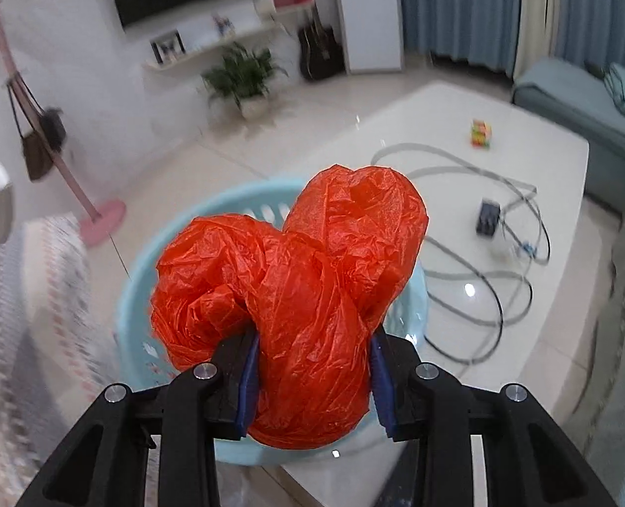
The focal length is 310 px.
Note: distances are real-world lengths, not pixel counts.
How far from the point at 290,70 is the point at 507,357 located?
2309mm

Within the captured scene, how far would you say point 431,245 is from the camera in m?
0.540

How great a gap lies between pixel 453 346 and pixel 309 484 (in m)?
0.290

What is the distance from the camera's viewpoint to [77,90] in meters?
1.103

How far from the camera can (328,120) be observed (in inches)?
67.21

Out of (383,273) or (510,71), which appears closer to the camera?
(383,273)

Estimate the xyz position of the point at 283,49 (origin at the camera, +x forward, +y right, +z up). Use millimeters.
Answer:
(1878, -219, 1491)

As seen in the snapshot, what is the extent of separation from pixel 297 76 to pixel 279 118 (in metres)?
0.607

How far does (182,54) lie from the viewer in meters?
1.413

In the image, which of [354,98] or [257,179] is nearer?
[257,179]

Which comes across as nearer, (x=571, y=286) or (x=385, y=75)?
(x=571, y=286)

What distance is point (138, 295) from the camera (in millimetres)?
253

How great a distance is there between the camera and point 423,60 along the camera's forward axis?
214.2 centimetres

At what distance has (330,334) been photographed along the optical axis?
0.088 m

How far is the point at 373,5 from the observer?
1661 mm

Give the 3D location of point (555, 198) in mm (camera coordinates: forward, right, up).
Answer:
(549, 577, 125)

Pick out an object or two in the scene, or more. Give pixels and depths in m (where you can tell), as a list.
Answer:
- crumpled orange plastic bag (298, 275): 0.092 m
- grey cable (466, 276)
- white coffee table (541, 156): 0.646 m
- light blue basket (144, 265): 0.267 m
- colourful cube (482, 134): 0.688 m

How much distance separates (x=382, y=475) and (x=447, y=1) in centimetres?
269.5
